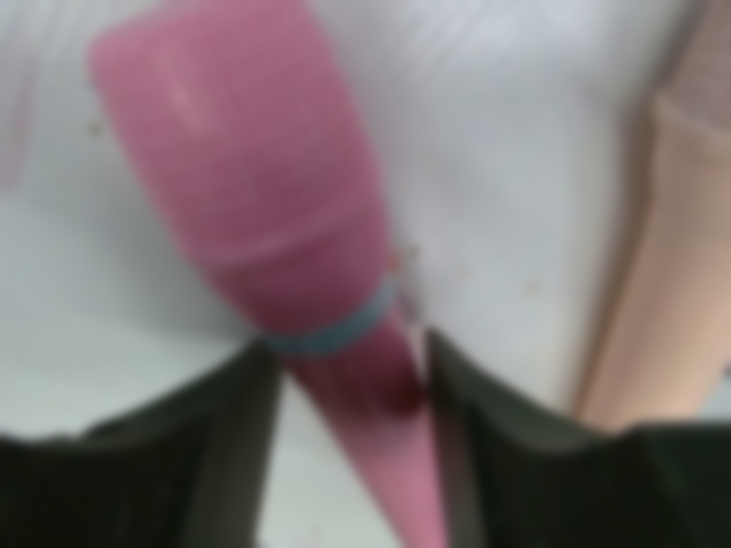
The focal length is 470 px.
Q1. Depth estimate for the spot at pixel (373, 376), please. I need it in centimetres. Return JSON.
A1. {"estimate_cm": 12.1}

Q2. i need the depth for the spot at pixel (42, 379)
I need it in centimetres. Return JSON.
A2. {"estimate_cm": 14.7}

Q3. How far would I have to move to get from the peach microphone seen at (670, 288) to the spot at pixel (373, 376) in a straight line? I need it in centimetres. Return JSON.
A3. {"estimate_cm": 8.6}

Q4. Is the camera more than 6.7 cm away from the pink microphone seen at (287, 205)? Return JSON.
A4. {"estimate": true}

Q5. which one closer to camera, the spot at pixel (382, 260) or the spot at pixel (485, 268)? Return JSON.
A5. {"estimate": "spot at pixel (382, 260)"}

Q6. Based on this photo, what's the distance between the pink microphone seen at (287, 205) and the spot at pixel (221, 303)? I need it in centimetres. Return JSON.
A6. {"estimate_cm": 6.7}

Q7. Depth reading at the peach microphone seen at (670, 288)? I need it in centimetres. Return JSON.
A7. {"estimate_cm": 12.8}

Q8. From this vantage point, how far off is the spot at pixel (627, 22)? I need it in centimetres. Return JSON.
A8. {"estimate_cm": 11.2}

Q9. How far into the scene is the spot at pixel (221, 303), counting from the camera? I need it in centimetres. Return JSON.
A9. {"estimate_cm": 14.1}

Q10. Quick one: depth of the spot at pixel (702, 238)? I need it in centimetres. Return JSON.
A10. {"estimate_cm": 11.3}

